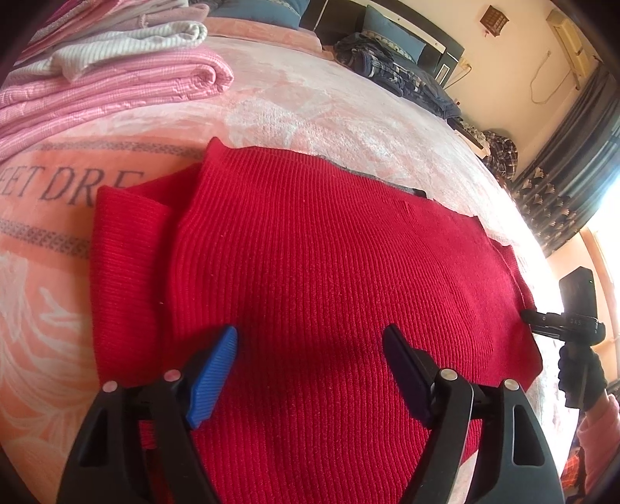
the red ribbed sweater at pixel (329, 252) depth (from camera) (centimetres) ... 15.1
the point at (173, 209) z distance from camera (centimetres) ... 12.6
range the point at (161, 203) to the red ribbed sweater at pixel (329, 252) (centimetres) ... 11.3
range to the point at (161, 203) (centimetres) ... 12.7
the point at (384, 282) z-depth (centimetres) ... 15.2
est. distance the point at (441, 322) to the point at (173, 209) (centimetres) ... 19.4
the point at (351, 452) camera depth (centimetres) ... 9.3
